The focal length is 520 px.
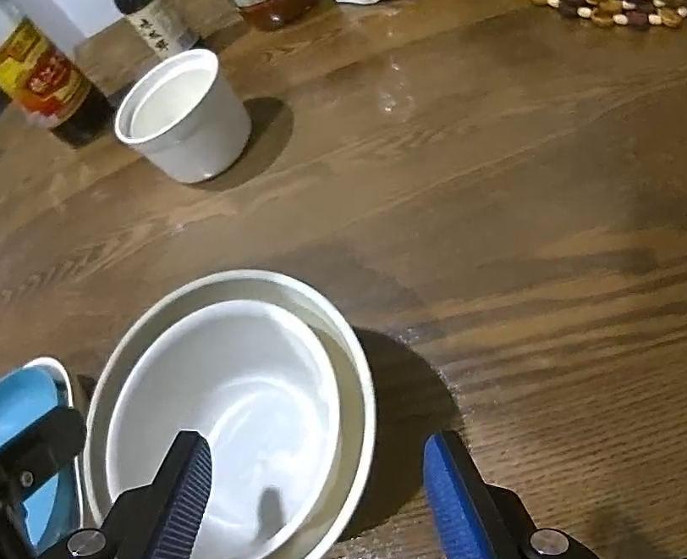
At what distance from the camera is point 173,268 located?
32.9 cm

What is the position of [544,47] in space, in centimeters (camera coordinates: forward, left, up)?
(30.8, -13.5, 15.6)

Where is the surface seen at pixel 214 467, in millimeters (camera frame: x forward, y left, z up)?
(250, 66, -96)

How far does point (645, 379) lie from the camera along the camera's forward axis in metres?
0.199

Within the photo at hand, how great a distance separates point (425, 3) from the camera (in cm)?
37.1

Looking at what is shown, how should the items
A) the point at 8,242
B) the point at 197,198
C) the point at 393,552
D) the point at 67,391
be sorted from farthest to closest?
the point at 8,242, the point at 197,198, the point at 67,391, the point at 393,552

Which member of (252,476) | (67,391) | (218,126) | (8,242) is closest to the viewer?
(252,476)

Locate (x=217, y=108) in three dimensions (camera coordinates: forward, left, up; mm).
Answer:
(313, 79, 109)

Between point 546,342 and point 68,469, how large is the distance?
257 millimetres

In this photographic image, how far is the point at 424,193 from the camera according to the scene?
285 mm

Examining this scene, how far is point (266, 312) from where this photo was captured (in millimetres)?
214

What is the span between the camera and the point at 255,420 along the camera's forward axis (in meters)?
0.254

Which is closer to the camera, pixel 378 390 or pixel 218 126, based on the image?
pixel 378 390

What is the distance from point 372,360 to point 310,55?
0.258 meters

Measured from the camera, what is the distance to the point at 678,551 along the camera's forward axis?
15.9cm

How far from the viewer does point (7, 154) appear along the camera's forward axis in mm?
543

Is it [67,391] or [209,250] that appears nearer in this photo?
[67,391]

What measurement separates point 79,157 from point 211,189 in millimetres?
201

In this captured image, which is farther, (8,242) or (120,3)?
(8,242)

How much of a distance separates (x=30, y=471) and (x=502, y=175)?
0.259 m

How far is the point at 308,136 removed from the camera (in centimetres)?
34.0

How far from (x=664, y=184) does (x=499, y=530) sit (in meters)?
0.230

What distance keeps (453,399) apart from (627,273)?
104 millimetres
